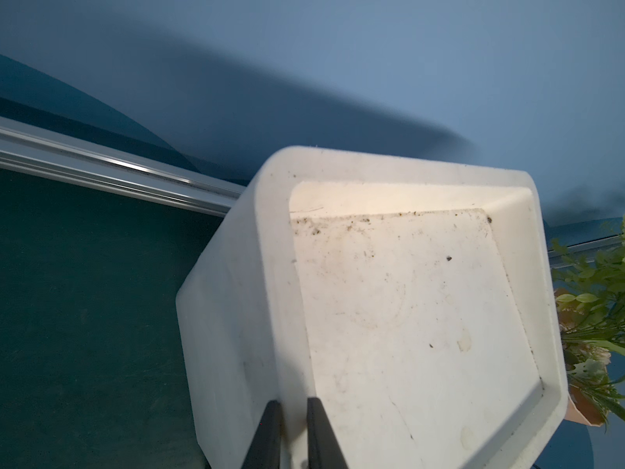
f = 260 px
Prompt: Can you tell me whether the spot at pixel (306, 177) or the spot at pixel (203, 47) is closer to the camera?
Response: The spot at pixel (306, 177).

Prompt: Can you tell me whether the spot at pixel (109, 90) or the spot at pixel (107, 44) is closer to the camera?
Response: The spot at pixel (107, 44).

Prompt: Can you tell me whether the spot at pixel (147, 288) or the spot at pixel (42, 64) is closer to the camera?
Response: The spot at pixel (42, 64).

Prompt: Need depth of the spot at pixel (395, 114) from the camera. In centimetres, please.
Response: 26.8 cm.

